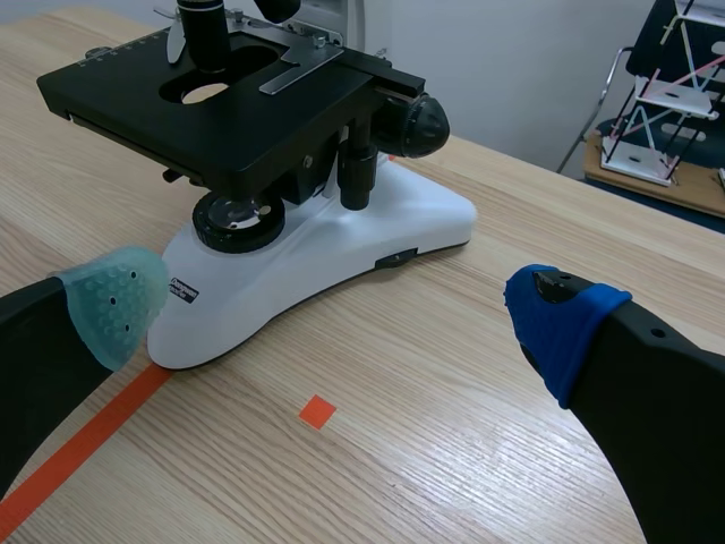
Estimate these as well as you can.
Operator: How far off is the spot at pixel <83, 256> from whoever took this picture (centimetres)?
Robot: 39.1
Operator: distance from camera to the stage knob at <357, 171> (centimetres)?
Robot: 29.8
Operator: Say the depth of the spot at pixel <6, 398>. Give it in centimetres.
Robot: 7.5
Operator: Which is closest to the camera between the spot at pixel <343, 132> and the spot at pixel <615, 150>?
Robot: spot at pixel <343, 132>
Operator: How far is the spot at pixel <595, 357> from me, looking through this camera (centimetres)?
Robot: 8.7
